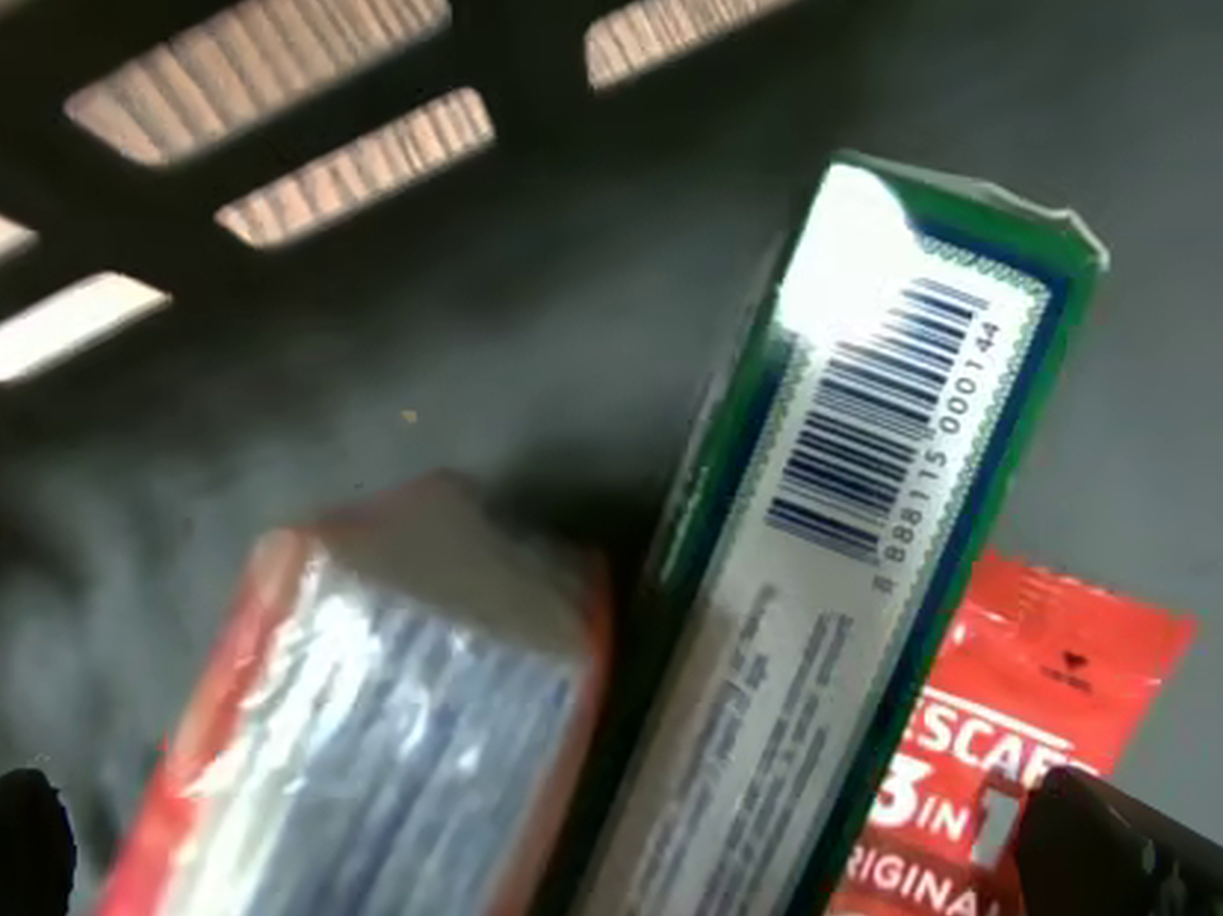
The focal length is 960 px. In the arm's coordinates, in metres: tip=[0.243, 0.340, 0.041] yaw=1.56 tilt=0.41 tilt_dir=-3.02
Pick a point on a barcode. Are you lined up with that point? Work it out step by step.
Barcode: pixel (875, 418)
Spot straight below the gripper: (539, 819)
Error right in the image ≈ 0.028 m
Error up in the image ≈ 0.040 m
Image right, in the arm's axes = (cos(yaw), sin(yaw)) = (cos(1.56), sin(1.56)) = (0.011, 1.000)
Image up, in the arm's axes = (-sin(yaw), cos(yaw)) = (-1.000, 0.011)
Move = error right × image right + error up × image up = 0.028 × (0.011, 1.000) + 0.040 × (-1.000, 0.011) = (-0.040, 0.028) m
New position = tip + move = (0.243, 0.340) + (-0.040, 0.028) = (0.203, 0.368) m
Distance to move = √((-0.040)² + 0.028²) = 0.049 m
Lined up (within 0.02 m)? 0.049 ≥ 0.02, so no
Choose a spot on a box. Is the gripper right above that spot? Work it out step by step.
Box: pixel (725, 746)
Spot straight below the gripper: (539, 819)
Error right in the image ≈ 0.016 m
Error up in the image ≈ 0.013 m
Image right, in the arm's axes = (cos(yaw), sin(yaw)) = (cos(1.56), sin(1.56)) = (0.011, 1.000)
Image up, in the arm's axes = (-sin(yaw), cos(yaw)) = (-1.000, 0.011)
Move = error right × image right + error up × image up = 0.016 × (0.011, 1.000) + 0.013 × (-1.000, 0.011) = (-0.013, 0.016) m
New position = tip + move = (0.243, 0.340) + (-0.013, 0.016) = (0.230, 0.356) m
Distance to move = √((-0.013)² + 0.016²) = 0.021 m
Lined up (within 0.02 m)? 0.021 ≥ 0.02, so no
